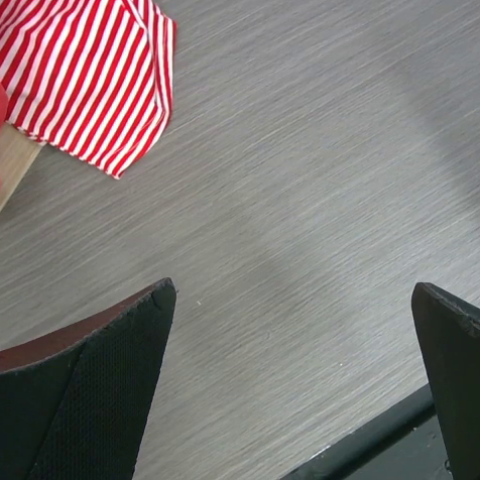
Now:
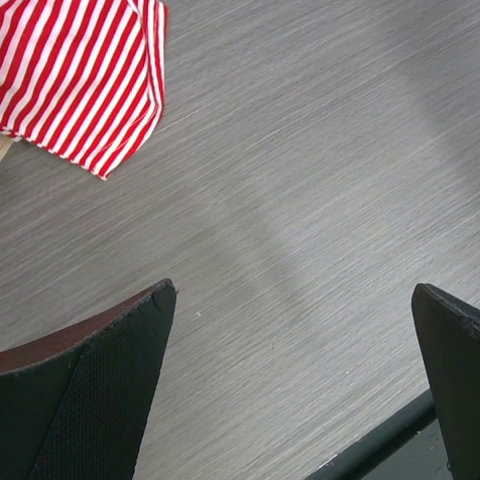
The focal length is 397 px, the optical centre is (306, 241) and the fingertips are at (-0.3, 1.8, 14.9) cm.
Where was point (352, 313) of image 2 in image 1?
[346, 306]
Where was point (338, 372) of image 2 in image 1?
[332, 364]
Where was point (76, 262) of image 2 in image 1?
[91, 253]
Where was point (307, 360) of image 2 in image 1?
[301, 350]
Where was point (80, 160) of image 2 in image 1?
[96, 162]
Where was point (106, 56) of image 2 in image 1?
[116, 69]
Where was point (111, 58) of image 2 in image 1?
[121, 70]
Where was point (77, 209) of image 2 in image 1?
[93, 205]
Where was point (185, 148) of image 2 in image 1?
[190, 149]
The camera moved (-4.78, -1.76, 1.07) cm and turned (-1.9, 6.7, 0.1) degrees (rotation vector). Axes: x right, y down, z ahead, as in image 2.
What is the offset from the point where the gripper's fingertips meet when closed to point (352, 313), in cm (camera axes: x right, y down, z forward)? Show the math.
Match in image 1: (346, 306)
Lens distortion: small
Without the rotation = (346, 306) rotated by (1.9, -6.7, -0.1) degrees = (299, 292)
Shift in x = 299 − 352 = -53 px
Pixels from centre = 299 − 306 = -7 px
Depth = (focal length × move right − pixels from centre × move ahead) / shift = (397 × (-4.78) − (-7) × 1.07) / (-53) = (-1897.66 − (-7.49)) / (-53) = -1890.17 / (-53) = 35.7 cm
Right of the camera = (x − centre x) × depth / focal length = (352 − 306) × 35.7 / 397 = 4.1 cm
Down from the camera = (y − centre y) × depth / focal length = (313 − 241) × 35.7 / 397 = 6.5 cm
From the fingertips = (right, down, depth) − fingertips = (4.1, 6.5, 35.7) − (-0.3, 1.8, 14.9) = (4.4, 4.7, 20.8) cm
Between the fingers? no
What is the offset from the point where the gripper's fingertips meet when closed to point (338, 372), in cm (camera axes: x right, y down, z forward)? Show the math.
Match in image 1: (332, 364)
Lens distortion: small
Without the rotation = (332, 364) rotated by (1.9, -6.7, -0.1) degrees = (286, 350)
Shift in x = 286 − 338 = -52 px
Pixels from centre = 286 − 306 = -20 px
Depth = (focal length × move right − pixels from centre × move ahead) / shift = (397 × (-4.78) − (-20) × 1.07) / (-52) = (-1897.66 − (-21.4)) / (-52) = -1876.26 / (-52) = 36.1 cm
Right of the camera = (x − centre x) × depth / focal length = (338 − 306) × 36.1 / 397 = 2.9 cm
Down from the camera = (y − centre y) × depth / focal length = (372 − 241) × 36.1 / 397 = 11.9 cm
From the fingertips = (right, down, depth) − fingertips = (2.9, 11.9, 36.1) − (-0.3, 1.8, 14.9) = (3.2, 10.1, 21.2) cm
Between the fingers? no
